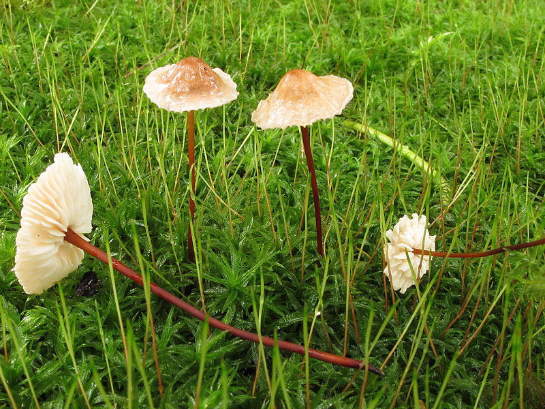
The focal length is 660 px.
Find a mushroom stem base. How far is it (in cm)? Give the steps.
Pixel: (212, 321)
Edge pixels: (65, 239), (381, 373)
Size in the image = √((381 - 65)² + (373 - 239)²) = 343 px
Physical size ≈ 6.4 cm
Distance from the camera = focal length × physical size / size in the image = 660 × 6.4 / 343 = 12.3 cm
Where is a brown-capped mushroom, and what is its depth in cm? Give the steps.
Pixel: (189, 97)
Edge pixels: (189, 56), (193, 259)
Size in the image = √((193 - 189)² + (259 - 56)²) = 203 px
Physical size ≈ 3.9 cm
Distance from the camera = focal length × physical size / size in the image = 660 × 3.9 / 203 = 12.7 cm
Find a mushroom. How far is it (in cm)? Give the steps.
Pixel: (66, 249)
Edge pixels: (22, 208), (379, 374)
Size in the image = √((379 - 22)² + (374 - 208)²) = 394 px
Physical size ≈ 7.2 cm
Distance from the camera = focal length × physical size / size in the image = 660 × 7.2 / 394 = 12.1 cm
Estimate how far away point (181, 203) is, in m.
0.154
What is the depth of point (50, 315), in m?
0.130
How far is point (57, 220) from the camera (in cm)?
12.2
